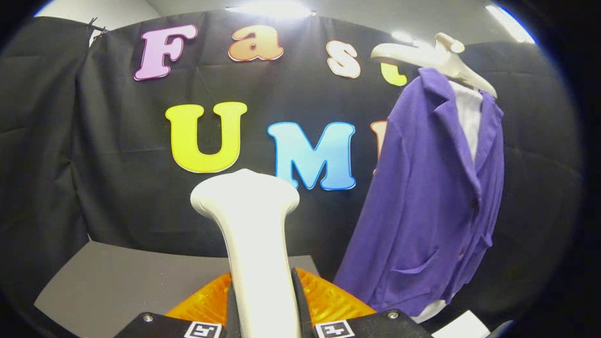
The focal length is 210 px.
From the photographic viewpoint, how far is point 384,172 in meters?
0.330

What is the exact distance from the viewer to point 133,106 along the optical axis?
0.607m

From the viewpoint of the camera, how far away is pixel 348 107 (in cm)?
88.5

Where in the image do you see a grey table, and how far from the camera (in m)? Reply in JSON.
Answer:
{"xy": [119, 282], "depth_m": 0.218}

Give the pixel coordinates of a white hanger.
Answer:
[435,56]

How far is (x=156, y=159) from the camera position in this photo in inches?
26.34

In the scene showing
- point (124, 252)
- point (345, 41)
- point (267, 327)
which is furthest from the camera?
point (345, 41)

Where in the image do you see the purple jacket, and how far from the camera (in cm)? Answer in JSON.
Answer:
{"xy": [424, 211], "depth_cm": 31.6}

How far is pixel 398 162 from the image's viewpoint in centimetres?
31.6

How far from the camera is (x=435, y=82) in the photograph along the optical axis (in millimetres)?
290

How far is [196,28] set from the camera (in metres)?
0.658

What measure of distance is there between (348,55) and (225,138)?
0.732 m

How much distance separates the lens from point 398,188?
0.317 metres

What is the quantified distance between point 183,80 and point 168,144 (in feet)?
1.000

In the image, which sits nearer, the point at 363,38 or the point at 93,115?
the point at 93,115

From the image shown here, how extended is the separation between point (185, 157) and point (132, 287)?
23.27 inches

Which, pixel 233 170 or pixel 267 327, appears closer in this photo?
pixel 267 327

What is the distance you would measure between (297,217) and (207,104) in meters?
0.633

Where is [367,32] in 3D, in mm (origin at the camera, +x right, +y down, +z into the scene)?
(409, -876, 910)

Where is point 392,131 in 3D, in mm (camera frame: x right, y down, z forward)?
(151, -71, 320)

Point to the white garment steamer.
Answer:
(256,244)
